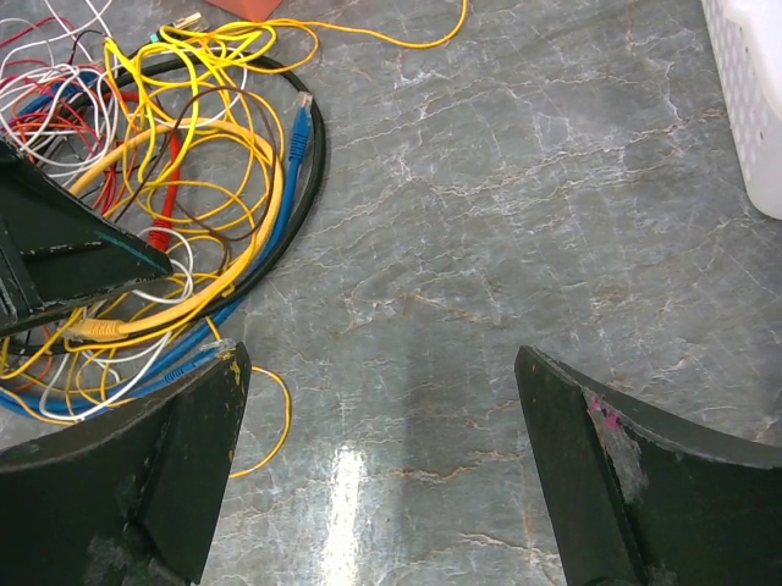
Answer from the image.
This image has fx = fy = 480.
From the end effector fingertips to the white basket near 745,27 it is 0.15 m.
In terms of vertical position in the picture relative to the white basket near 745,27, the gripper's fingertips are further down.
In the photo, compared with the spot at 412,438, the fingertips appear higher.
